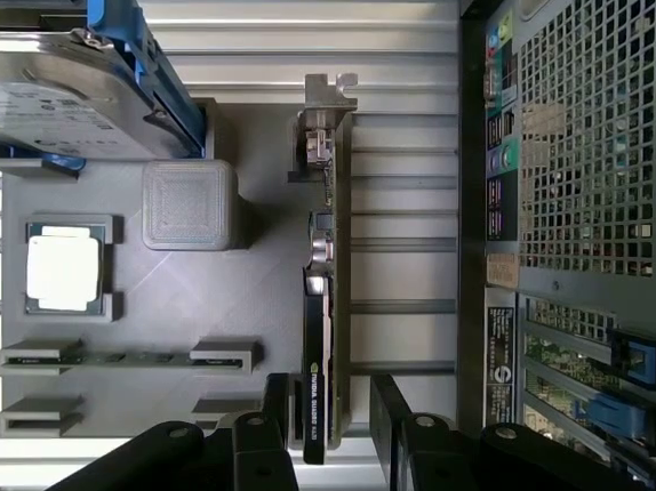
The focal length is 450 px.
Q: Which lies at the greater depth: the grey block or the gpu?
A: the gpu
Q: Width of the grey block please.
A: about 3cm
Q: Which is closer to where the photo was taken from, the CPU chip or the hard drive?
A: the hard drive
